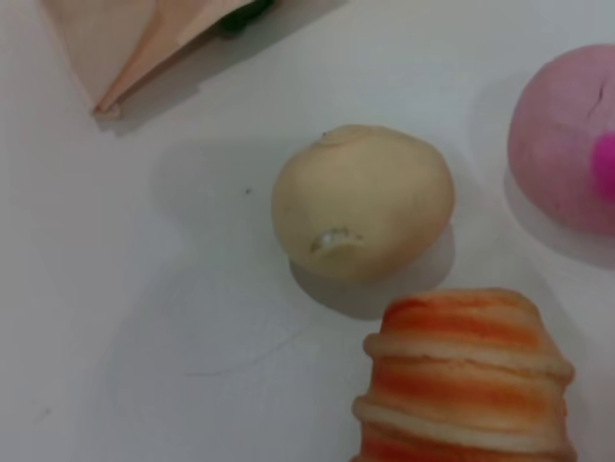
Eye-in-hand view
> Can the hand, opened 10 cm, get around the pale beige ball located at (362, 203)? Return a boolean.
true
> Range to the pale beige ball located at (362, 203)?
17.8 cm
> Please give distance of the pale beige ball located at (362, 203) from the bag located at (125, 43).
14.1 cm
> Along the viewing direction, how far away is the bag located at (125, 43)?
25.2 cm
